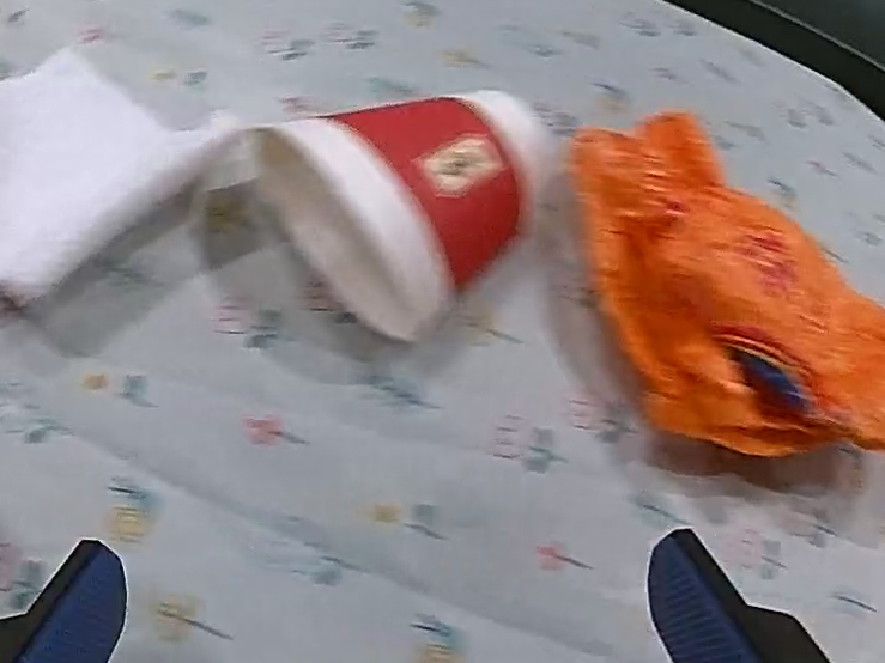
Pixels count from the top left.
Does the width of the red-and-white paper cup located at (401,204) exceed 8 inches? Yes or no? No.
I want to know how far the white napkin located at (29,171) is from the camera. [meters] 0.231 meters.
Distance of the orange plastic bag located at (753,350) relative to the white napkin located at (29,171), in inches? 10.0 inches.
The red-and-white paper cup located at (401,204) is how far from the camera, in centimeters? 21.8 centimeters.
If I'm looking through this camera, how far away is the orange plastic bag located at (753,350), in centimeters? 22.7 centimeters.
